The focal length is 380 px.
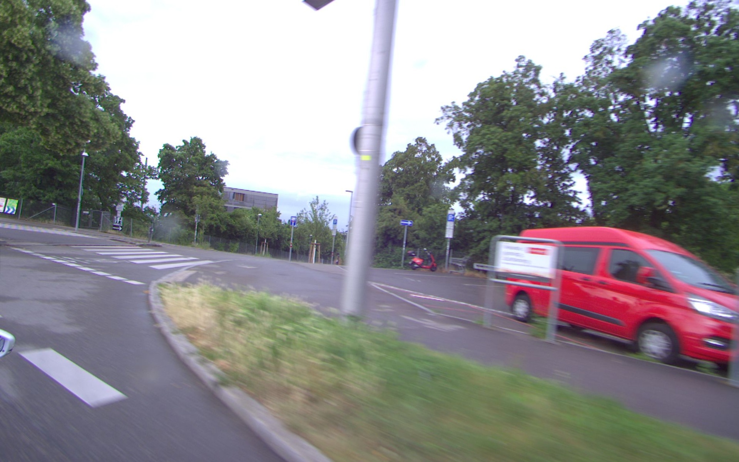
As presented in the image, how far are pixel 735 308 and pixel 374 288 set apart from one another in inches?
309

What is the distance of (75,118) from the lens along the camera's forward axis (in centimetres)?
1395

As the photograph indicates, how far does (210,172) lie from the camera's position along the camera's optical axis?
46187mm

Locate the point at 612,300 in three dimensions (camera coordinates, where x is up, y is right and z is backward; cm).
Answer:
(-105, 449, -706)

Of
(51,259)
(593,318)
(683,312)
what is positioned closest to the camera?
(683,312)

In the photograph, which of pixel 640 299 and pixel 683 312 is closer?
pixel 683 312

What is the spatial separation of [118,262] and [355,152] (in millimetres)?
9791

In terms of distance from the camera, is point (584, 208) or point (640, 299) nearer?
point (640, 299)

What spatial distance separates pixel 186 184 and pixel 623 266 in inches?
1775

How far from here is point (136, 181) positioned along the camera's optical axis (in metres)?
40.3

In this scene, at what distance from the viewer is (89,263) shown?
33.8 ft

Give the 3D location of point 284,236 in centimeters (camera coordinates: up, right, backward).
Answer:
(69, -1446, -6306)

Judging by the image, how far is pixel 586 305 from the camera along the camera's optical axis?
761cm

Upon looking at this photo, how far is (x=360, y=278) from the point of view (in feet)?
16.6

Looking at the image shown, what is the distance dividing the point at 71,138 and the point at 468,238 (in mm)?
19560

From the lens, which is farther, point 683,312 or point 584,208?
point 584,208

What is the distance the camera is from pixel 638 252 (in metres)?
6.89

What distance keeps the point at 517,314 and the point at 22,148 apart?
3678cm

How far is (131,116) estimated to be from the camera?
3391cm

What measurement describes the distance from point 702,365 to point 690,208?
11.3 metres

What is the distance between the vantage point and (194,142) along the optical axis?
45.8 metres

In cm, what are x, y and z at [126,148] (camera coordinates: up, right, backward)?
(797, -2178, -3386)

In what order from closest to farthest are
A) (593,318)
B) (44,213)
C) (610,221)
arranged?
(593,318), (610,221), (44,213)
